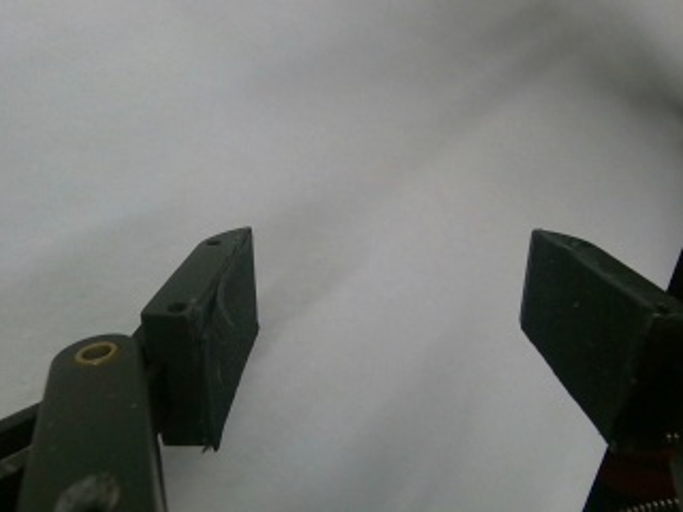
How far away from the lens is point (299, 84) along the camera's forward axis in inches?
7.02

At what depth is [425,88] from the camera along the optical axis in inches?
8.20

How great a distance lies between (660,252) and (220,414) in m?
0.250

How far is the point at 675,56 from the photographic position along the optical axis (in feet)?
1.099

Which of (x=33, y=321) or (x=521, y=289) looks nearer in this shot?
(x=33, y=321)

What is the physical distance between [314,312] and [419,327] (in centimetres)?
3.9

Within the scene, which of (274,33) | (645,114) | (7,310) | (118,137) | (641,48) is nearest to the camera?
(7,310)

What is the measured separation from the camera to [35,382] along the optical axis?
11.0 centimetres

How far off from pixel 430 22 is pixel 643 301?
20.0 cm

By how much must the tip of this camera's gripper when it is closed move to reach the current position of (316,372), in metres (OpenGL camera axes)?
(-0.018, -0.029, -0.028)

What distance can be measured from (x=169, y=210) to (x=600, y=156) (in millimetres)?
225

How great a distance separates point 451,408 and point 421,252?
56mm

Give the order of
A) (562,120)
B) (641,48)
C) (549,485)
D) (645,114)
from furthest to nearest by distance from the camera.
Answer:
(641,48), (645,114), (562,120), (549,485)

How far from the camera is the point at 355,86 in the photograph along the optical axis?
0.190m

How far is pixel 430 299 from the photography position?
0.549ft

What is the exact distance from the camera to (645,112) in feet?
0.945

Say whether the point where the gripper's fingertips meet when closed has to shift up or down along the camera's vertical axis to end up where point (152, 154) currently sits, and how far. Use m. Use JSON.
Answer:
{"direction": "up", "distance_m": 0.038}

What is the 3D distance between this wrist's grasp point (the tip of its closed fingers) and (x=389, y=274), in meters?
0.052

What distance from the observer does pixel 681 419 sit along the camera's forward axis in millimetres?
71

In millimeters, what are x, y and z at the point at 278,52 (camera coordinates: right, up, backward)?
(-25, 79, -179)

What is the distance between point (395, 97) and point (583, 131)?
121mm

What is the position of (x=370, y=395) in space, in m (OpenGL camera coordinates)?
(0.009, -0.044, -0.144)

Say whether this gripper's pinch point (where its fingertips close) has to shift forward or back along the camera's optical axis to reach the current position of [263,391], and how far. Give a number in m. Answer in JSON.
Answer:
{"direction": "forward", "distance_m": 0.019}

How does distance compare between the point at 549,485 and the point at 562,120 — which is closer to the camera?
the point at 549,485

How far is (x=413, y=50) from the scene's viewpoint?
0.706 feet

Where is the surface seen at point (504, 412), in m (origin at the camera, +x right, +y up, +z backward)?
(0.058, -0.056, -0.163)

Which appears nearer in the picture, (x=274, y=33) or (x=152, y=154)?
(x=152, y=154)
